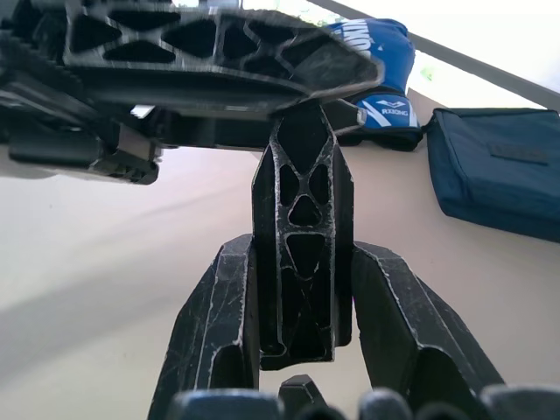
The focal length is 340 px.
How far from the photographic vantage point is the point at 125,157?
11.1cm

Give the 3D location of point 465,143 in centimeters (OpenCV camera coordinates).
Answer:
(23.6, -8.1, 43.3)

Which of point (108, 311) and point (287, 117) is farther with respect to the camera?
point (108, 311)

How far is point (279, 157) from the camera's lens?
90 mm

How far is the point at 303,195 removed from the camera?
87 mm

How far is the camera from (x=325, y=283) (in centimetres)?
9.0

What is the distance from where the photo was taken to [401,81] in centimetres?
53.7

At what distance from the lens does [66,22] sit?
2.97 inches

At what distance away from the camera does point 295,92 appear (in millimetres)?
83

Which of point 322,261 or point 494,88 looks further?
point 494,88

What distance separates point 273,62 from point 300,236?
4.3 cm

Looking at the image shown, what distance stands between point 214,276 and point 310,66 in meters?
0.054

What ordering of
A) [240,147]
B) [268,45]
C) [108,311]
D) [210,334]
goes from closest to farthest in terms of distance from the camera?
[210,334] < [268,45] < [240,147] < [108,311]

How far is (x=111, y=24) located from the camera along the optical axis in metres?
0.074

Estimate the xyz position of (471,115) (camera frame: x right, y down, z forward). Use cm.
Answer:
(28.2, -13.5, 49.8)

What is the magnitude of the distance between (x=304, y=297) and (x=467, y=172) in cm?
35.9

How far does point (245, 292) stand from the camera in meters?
0.066

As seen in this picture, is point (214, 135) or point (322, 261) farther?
point (214, 135)

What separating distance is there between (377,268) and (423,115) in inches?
22.07

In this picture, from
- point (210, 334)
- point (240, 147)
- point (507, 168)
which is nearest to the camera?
point (210, 334)

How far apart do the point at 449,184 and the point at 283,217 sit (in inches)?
14.46

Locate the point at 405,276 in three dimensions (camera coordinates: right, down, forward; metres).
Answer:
(0.026, 0.015, 0.071)

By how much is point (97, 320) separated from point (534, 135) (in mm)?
549
